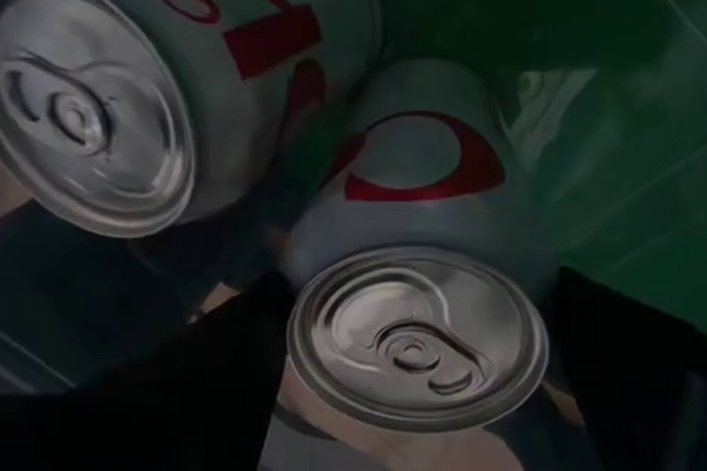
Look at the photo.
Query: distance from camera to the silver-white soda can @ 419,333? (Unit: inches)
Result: 3.8
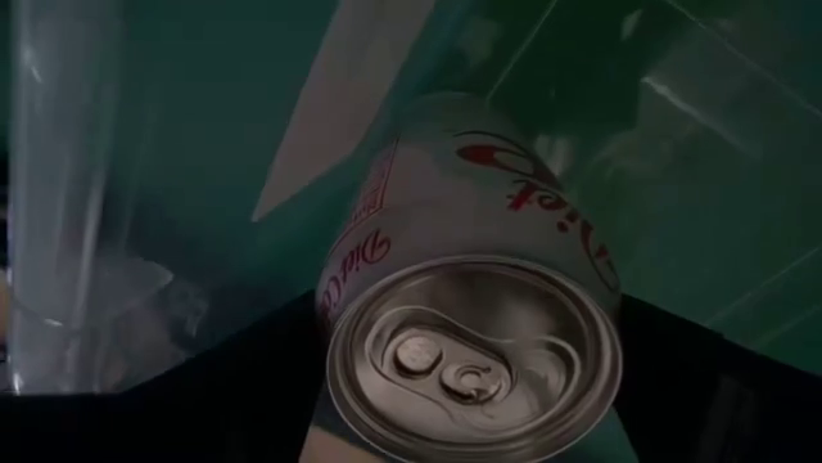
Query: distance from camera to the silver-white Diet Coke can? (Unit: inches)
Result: 3.1
